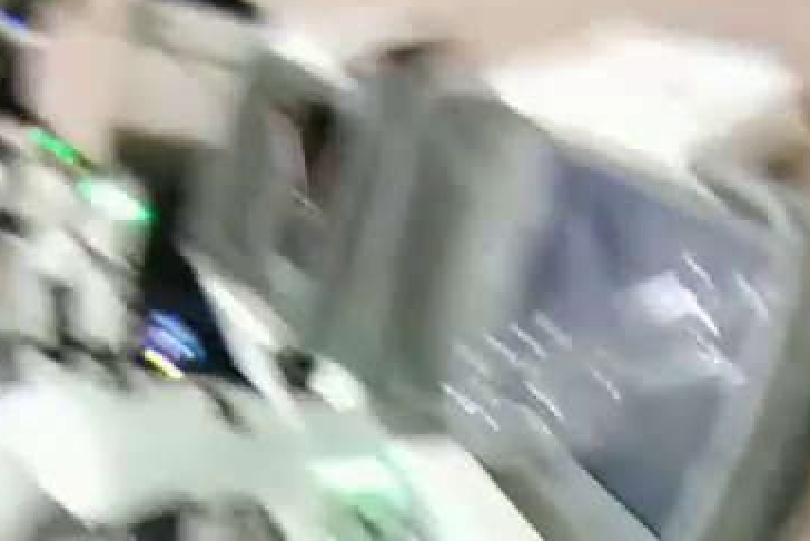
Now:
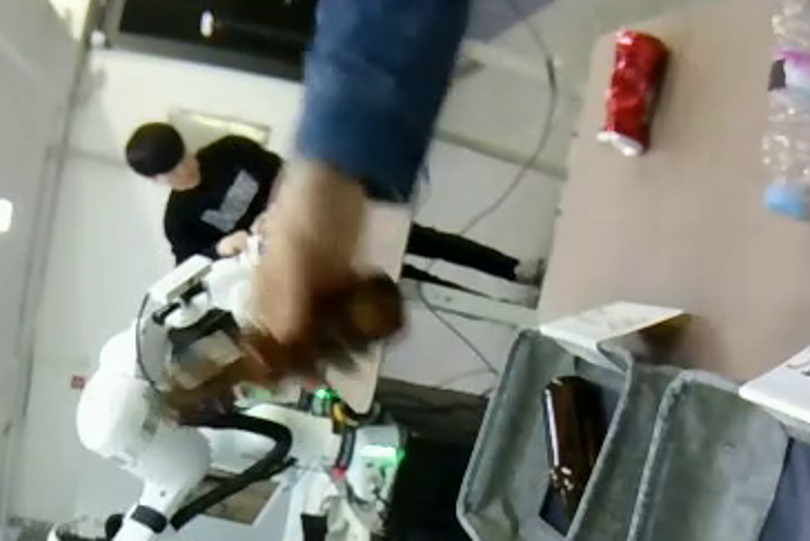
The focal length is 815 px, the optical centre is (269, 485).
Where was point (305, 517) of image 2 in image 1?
[39, 276]
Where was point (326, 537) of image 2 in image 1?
[62, 295]
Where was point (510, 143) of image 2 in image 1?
out of view
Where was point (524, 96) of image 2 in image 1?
out of view
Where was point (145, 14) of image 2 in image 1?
out of view
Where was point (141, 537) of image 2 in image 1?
out of view
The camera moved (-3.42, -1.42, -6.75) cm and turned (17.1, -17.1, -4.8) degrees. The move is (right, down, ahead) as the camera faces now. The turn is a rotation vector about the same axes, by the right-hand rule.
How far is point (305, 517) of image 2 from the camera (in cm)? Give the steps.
Same point in image 1: (39, 276)
Lens distortion: too large to triangulate
Depth ≈ 219.6 cm
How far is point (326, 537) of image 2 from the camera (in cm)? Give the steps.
Same point in image 1: (62, 295)
Lens distortion: too large to triangulate
Depth ≈ 213.9 cm
